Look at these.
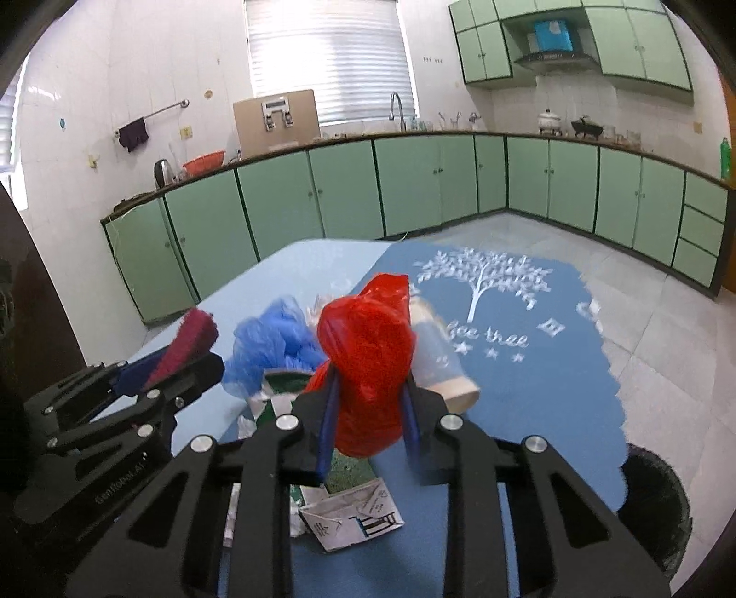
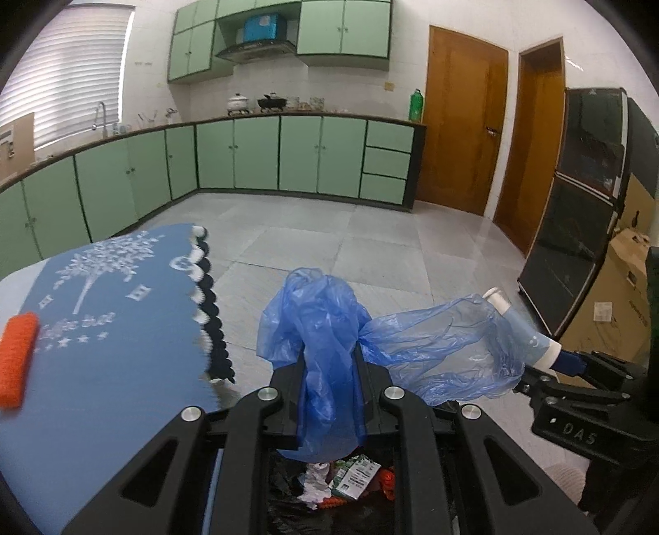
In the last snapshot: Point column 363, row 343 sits 4.5 in from the camera.
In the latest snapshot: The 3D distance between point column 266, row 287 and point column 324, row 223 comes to 30.4 in.
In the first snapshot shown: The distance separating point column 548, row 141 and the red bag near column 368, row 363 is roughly 96.8 in.
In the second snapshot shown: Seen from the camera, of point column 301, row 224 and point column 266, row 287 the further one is point column 301, row 224.
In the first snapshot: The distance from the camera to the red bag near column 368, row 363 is 4.1 in.
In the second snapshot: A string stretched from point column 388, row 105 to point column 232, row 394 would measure 99.3 in.
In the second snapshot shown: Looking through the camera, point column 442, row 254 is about 56.5 in away.
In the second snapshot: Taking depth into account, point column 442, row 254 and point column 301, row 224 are 36.6 in apart.
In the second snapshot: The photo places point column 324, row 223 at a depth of 66.1 in.
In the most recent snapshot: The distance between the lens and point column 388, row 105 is 76.3 in.
